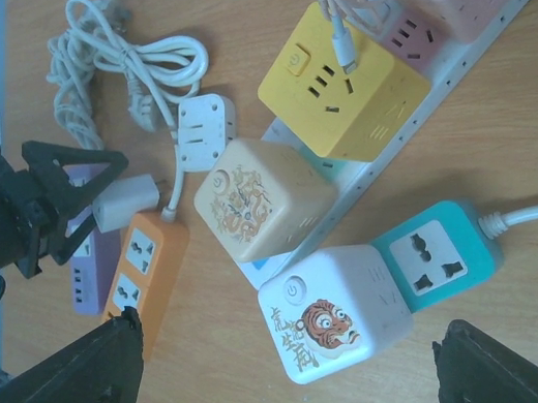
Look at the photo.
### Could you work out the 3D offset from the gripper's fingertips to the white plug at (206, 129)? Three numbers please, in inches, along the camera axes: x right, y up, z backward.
(-2.8, 3.6, -9.9)

